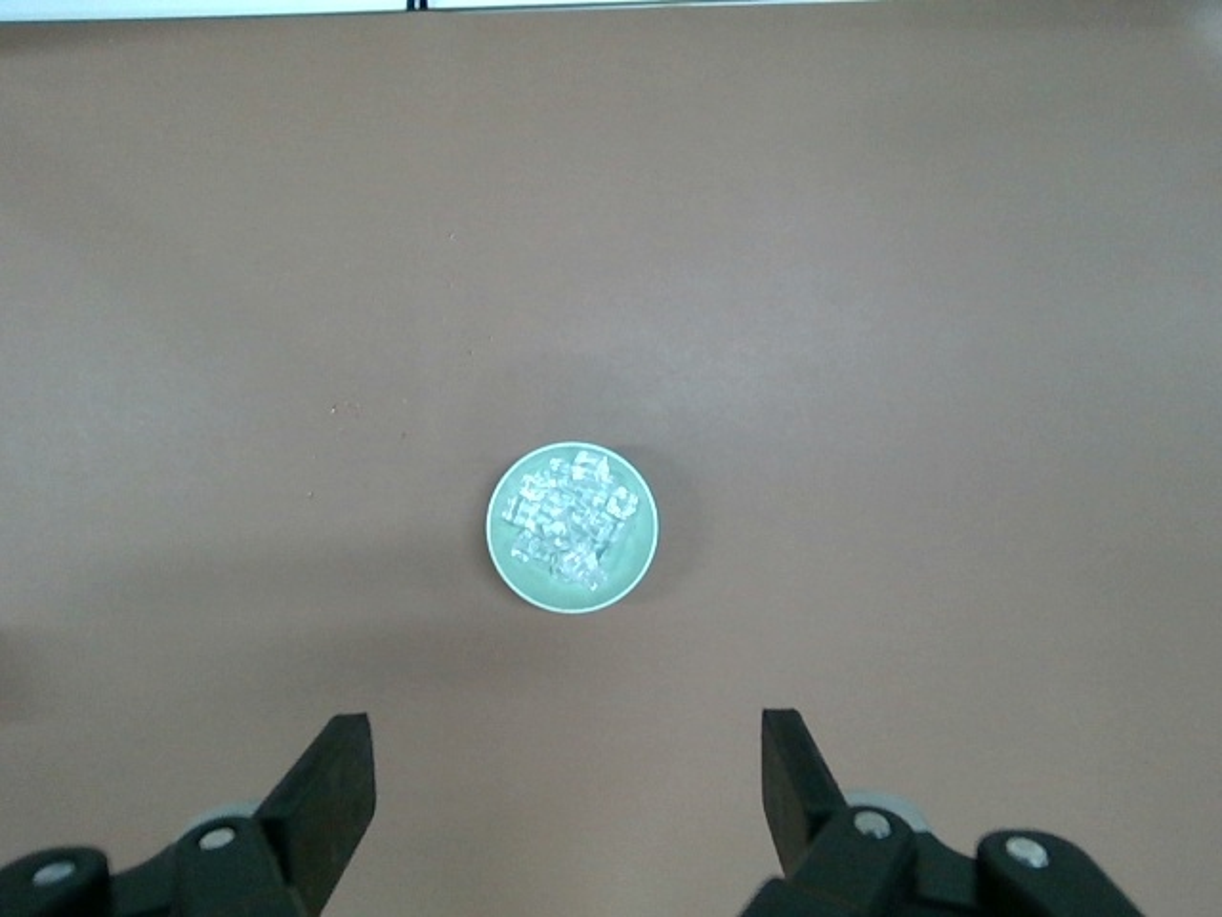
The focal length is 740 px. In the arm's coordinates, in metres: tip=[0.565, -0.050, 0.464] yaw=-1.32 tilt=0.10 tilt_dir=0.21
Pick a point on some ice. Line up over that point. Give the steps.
Ice: at (575, 518)
Where the gripper would land: (595, 525)
Gap right in the picture: about -0.016 m
Gap up in the picture: about 0.006 m
Picture right, in the arm's axes = (cos(yaw), sin(yaw)) = (cos(-1.32), sin(-1.32)) = (0.248, -0.969)
Picture up, in the arm's axes = (-sin(yaw), cos(yaw)) = (0.969, 0.248)
Move = gap right * picture right + gap up * picture up = -0.016 * (0.248, -0.969) + 0.006 * (0.969, 0.248) = (0.002, 0.017) m
Goal = tip + move = (0.565, -0.050) + (0.002, 0.017) = (0.567, -0.033) m
Distance to move = sqrt(0.002^2 + 0.017^2) = 0.017 m
Lined up before moving (within 0.02 m)? 0.017 < 0.02, so yes
